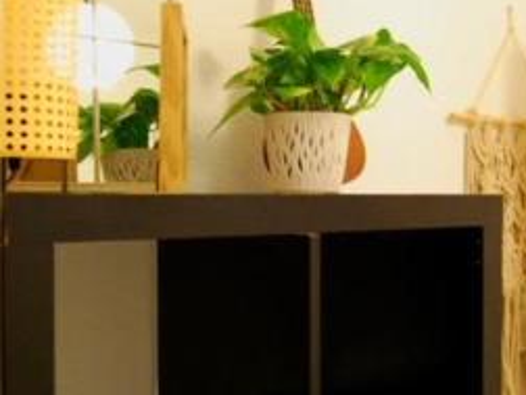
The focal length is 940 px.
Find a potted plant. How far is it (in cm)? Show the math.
Position in the image: (314, 95)
Endpoints: (266, 166), (383, 28)
Size in the image = sqrt((383 - 266)**2 + (166 - 28)**2) = 181 px
Actual size ~ 22.1 cm
Depth = focal length * actual size / size in the image = 940 * 22.1 / 181 = 114.8 cm
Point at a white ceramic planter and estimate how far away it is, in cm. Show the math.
Position in the image: (305, 151)
Endpoints: (264, 157), (347, 143)
Size in the image = sqrt((347 - 264)**2 + (157 - 143)**2) = 84 px
Actual size ~ 10.4 cm
Depth = focal length * actual size / size in the image = 940 * 10.4 / 84 = 116.4 cm
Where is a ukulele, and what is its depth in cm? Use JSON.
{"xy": [305, 7], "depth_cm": 126.8}
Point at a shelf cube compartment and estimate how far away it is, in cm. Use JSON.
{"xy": [234, 373], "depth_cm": 113.8}
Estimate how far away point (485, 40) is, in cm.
163.3
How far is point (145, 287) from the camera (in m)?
1.232
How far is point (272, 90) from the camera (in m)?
1.152
